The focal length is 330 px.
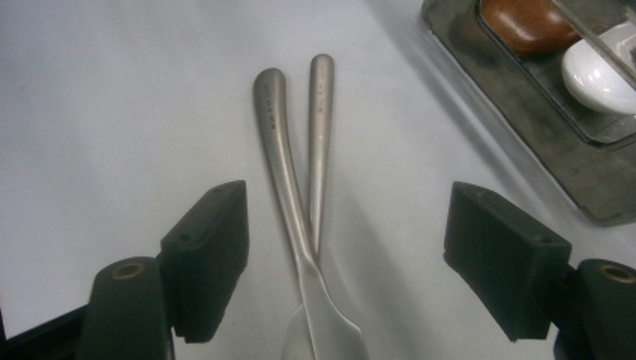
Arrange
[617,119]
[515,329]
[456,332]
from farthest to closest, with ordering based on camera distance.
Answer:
[617,119]
[456,332]
[515,329]

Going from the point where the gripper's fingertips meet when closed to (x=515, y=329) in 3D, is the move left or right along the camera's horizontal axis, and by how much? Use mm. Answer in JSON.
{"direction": "right", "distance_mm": 35}

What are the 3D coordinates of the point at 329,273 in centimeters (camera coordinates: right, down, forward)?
(0.6, 4.4, 15.2)

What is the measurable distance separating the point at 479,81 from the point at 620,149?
7.0 centimetres

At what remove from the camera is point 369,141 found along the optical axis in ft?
0.557

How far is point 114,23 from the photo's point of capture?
0.198 m

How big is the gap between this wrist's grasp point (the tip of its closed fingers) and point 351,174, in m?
0.054

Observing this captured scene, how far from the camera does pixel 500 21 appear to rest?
0.555ft

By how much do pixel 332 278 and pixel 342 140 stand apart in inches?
2.73

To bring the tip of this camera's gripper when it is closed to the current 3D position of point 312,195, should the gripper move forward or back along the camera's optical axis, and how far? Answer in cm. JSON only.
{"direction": "forward", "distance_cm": 4.8}

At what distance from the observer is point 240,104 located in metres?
0.179

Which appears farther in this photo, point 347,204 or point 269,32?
point 269,32

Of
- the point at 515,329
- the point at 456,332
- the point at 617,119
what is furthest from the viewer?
the point at 617,119

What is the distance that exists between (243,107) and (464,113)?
4.65 inches

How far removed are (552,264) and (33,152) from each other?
23.2cm

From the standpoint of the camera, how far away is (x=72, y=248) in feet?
0.526

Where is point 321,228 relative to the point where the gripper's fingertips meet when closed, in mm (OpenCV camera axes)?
(-7, 17, 44)

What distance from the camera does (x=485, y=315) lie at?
5.69 inches

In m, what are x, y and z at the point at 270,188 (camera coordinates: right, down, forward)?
(-0.024, 0.004, 0.165)

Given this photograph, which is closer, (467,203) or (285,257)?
(467,203)

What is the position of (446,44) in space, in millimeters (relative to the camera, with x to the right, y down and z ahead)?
(72, -76, 180)

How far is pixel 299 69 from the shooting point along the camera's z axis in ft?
0.602

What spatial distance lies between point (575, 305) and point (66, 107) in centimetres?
23.5

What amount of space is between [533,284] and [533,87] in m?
0.110

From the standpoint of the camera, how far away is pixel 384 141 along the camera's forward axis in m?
0.169

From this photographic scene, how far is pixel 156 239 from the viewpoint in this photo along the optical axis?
160 millimetres

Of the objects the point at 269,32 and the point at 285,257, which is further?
the point at 269,32
